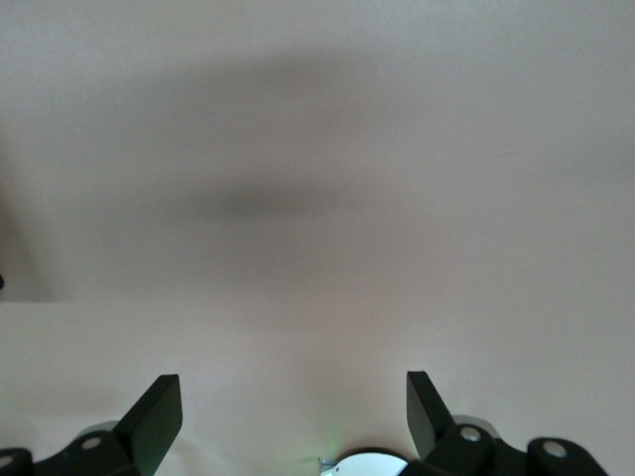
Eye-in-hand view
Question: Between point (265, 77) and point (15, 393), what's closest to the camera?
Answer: Point (265, 77).

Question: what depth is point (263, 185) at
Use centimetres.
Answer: Approximately 42.3cm.

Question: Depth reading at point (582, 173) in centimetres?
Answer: Approximately 37.7cm.

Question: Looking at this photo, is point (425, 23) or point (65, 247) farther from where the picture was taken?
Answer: Point (65, 247).

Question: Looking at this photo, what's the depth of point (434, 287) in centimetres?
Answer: Approximately 46.3cm.

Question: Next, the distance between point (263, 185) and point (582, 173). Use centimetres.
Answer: Approximately 32.6cm.

